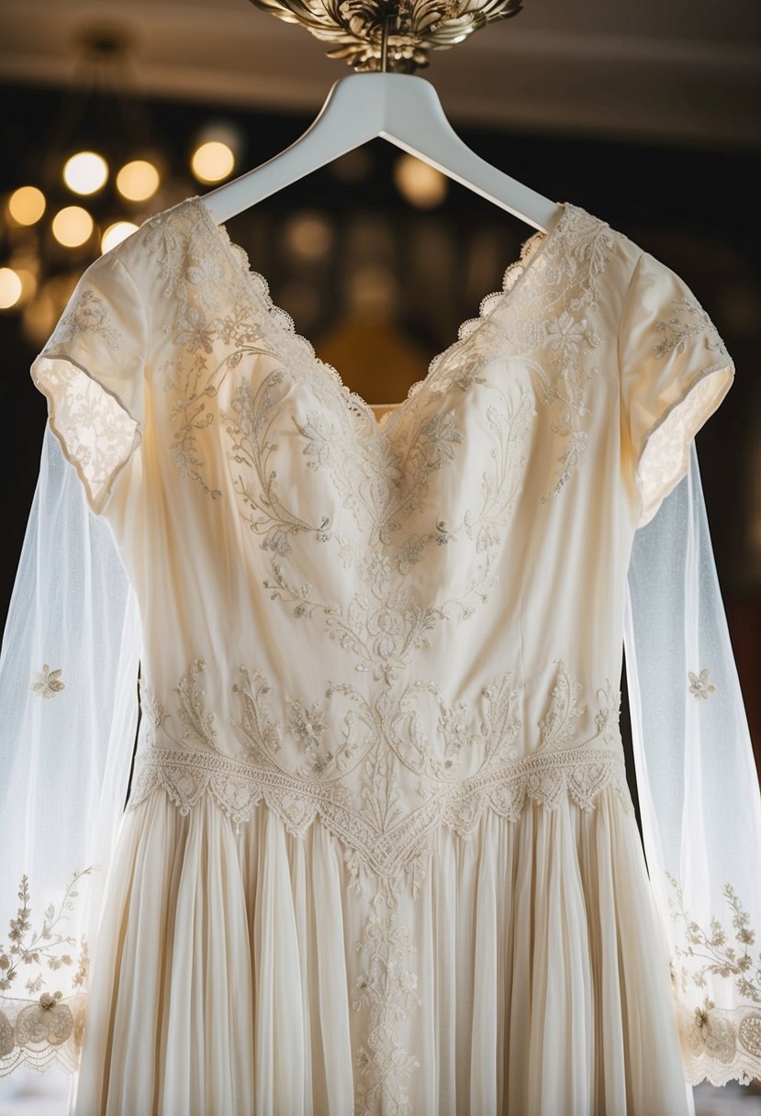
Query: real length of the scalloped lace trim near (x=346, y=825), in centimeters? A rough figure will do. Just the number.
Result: 40
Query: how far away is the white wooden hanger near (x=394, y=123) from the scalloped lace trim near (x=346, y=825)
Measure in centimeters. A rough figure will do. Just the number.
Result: 59
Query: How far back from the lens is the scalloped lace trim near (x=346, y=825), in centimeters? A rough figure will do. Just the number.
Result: 126
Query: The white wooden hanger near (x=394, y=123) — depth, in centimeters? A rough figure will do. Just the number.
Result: 133
